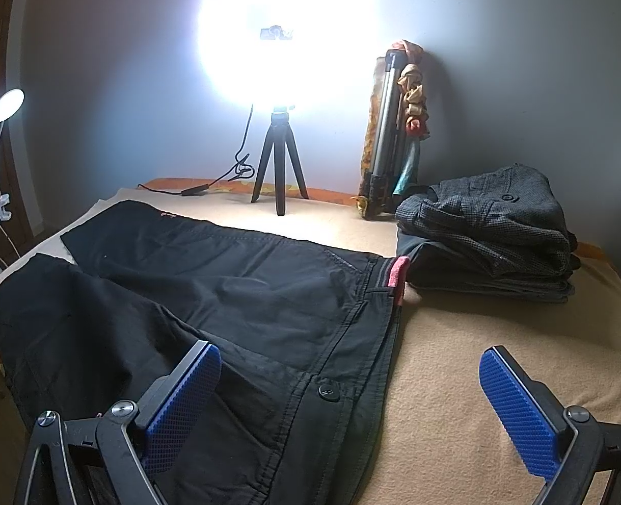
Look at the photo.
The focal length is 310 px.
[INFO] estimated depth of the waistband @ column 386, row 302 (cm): 31.4
